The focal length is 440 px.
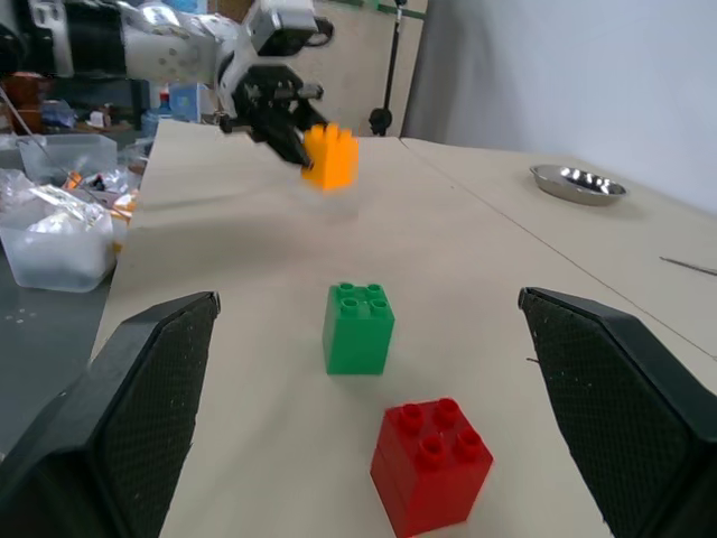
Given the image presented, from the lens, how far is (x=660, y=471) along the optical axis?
0.060m

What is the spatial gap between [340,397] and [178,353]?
0.172 meters

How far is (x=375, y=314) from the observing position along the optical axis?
23.1cm

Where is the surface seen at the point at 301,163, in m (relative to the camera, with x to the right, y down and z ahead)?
(-0.041, -0.088, 0.368)

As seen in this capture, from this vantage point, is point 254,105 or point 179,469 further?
point 254,105

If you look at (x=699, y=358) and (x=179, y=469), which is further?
(x=699, y=358)

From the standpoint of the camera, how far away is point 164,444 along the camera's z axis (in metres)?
0.071

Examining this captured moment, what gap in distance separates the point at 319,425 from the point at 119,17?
1.113ft

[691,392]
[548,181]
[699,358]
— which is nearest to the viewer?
[691,392]

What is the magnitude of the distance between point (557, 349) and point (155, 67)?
15.38 inches

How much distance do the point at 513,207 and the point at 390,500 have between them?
46.6cm

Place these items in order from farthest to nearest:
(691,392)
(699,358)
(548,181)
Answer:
(548,181) > (699,358) > (691,392)

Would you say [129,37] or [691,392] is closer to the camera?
[691,392]

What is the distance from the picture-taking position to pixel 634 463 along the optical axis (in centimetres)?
6.5

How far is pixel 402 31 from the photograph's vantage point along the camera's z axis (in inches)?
46.41

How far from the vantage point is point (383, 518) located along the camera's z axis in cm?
18.3

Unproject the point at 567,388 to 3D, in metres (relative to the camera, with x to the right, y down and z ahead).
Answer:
(0.041, 0.023, 0.084)

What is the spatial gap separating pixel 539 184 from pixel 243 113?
0.458 m

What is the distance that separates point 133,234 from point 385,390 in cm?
24.7

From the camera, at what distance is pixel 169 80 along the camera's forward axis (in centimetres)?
38.1

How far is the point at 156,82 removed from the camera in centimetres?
37.9

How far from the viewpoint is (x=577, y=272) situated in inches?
16.27

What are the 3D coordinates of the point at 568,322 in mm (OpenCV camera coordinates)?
(41, 10, 84)
